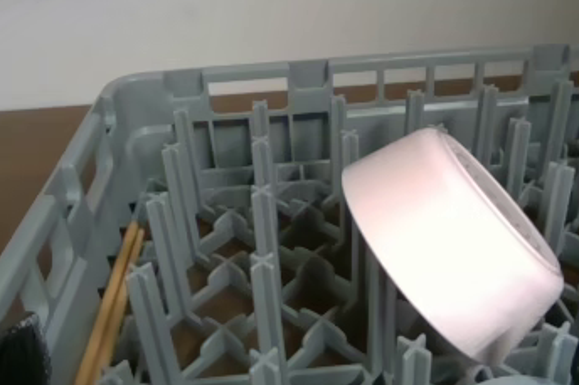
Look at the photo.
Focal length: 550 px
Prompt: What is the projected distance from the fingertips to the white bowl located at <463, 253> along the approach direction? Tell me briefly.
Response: The white bowl located at <463, 253>: 110 millimetres.

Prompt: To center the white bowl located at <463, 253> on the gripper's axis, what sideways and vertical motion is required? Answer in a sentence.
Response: It's 64 millimetres right and 60 millimetres down in the gripper's frame.

